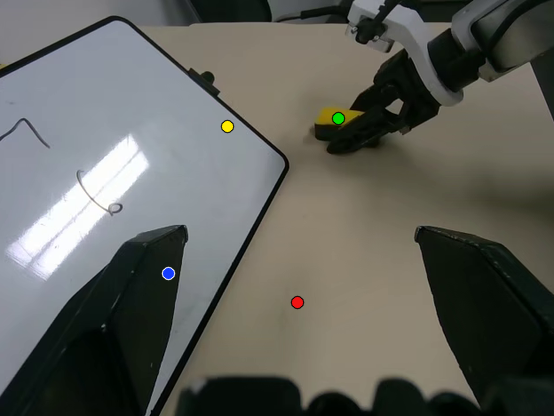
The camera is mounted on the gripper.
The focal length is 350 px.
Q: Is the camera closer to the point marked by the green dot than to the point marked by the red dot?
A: Nope
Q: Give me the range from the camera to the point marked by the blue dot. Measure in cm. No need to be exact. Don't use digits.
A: Nine centimetres
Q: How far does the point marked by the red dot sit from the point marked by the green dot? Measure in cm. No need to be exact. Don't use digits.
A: Nineteen centimetres
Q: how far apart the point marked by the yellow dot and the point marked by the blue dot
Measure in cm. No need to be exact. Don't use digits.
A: Twenty-five centimetres
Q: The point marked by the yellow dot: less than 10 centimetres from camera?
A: Nope
